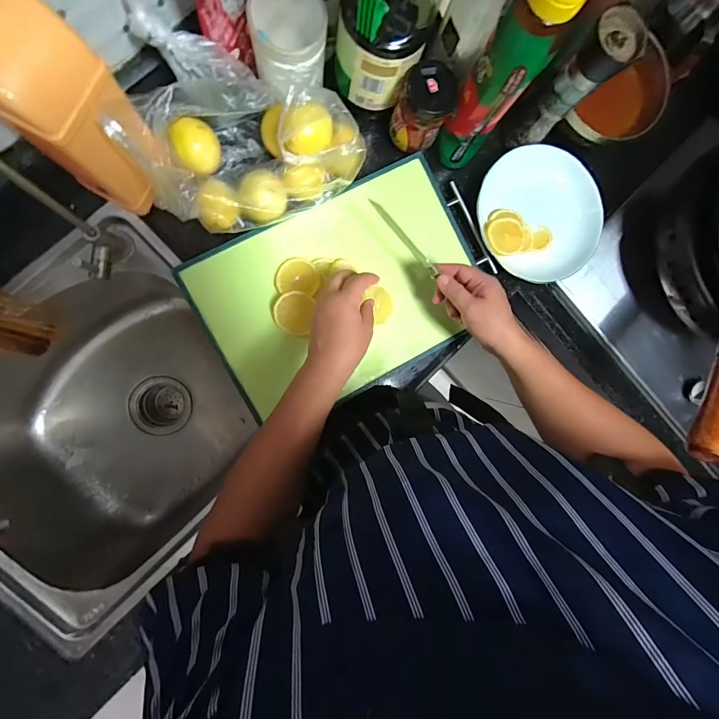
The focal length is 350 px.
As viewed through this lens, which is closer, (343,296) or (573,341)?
(343,296)

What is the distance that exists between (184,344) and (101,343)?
0.451 ft

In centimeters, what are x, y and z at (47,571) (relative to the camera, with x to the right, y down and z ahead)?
(-42.2, 28.8, 47.5)

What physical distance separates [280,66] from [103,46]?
19.5 centimetres

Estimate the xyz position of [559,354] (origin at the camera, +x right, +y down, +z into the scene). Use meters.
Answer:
(0.323, -0.007, 0.568)

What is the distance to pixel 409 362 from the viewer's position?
509mm

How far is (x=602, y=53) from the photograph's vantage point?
0.373 meters

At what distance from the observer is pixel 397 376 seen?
503mm

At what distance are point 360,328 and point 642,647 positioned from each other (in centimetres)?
30.4

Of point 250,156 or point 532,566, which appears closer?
point 532,566

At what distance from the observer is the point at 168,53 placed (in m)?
0.387

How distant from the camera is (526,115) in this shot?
501 mm

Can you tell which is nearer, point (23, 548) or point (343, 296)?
point (343, 296)

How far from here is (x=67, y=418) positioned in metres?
0.633

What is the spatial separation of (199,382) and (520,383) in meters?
0.563

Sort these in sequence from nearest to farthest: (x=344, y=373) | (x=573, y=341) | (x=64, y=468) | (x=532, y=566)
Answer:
(x=532, y=566) < (x=344, y=373) < (x=573, y=341) < (x=64, y=468)

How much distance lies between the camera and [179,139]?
0.419 meters

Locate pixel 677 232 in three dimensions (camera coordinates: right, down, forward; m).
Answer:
(0.430, -0.171, 0.475)

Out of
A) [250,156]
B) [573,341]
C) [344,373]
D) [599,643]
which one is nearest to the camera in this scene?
[599,643]

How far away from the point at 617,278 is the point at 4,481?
101.5 cm

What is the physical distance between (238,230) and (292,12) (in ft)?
0.830

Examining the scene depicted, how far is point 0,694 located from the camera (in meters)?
0.435

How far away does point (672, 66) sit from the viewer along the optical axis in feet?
1.716
